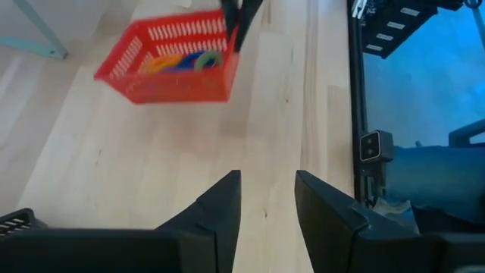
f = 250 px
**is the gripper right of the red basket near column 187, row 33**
yep

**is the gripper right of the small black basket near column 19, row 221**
yep

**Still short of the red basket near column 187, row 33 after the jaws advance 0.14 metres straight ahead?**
yep

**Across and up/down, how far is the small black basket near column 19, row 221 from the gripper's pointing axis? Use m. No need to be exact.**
Left: 0.27 metres, down: 0.13 metres.

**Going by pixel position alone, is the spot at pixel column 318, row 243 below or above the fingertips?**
Below.

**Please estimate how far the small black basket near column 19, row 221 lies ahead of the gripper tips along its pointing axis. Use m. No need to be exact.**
0.13 metres.

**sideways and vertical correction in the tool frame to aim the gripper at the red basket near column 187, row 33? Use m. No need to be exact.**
Left: 0.08 metres, up: 0.08 metres.

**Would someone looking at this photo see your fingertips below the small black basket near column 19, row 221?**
Nope.

